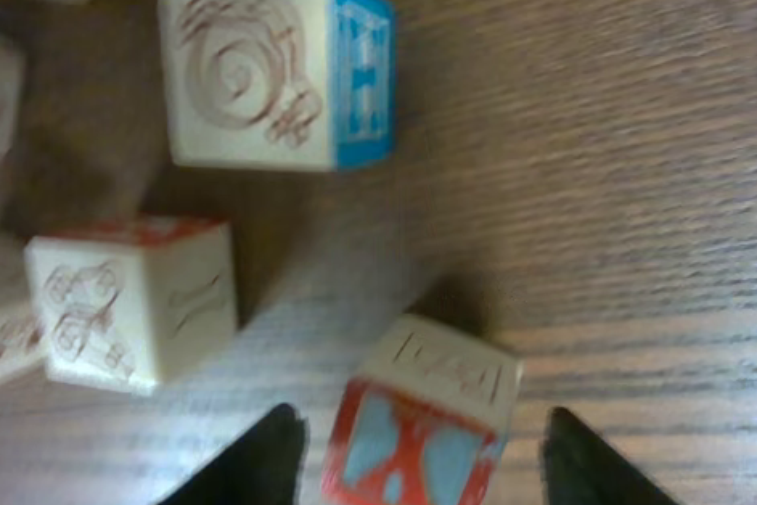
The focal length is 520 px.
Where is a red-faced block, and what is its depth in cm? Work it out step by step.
Pixel: (417, 436)
Edge pixels: (343, 398), (499, 458)
Apparent span = sqrt((499 - 343)^2 + (458 - 398)^2) = 167 px
True span ≈ 3.2 cm
Distance from the camera = focal length * true span / apparent span = 520 * 3.2 / 167 = 10.0 cm
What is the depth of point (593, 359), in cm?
12.1
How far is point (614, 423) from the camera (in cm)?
12.2
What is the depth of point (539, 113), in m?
0.112
